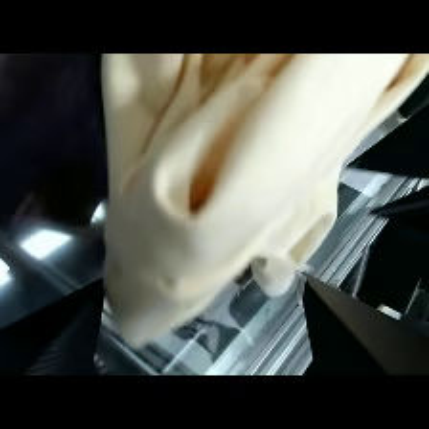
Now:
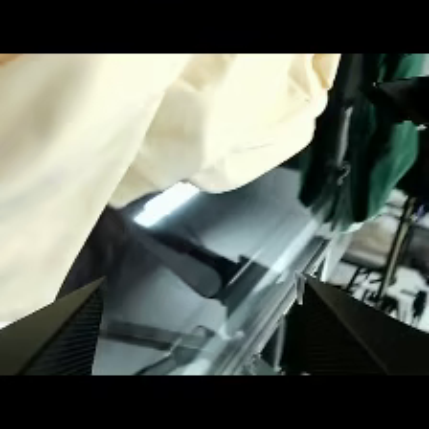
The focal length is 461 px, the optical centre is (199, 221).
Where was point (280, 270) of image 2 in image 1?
[372, 194]
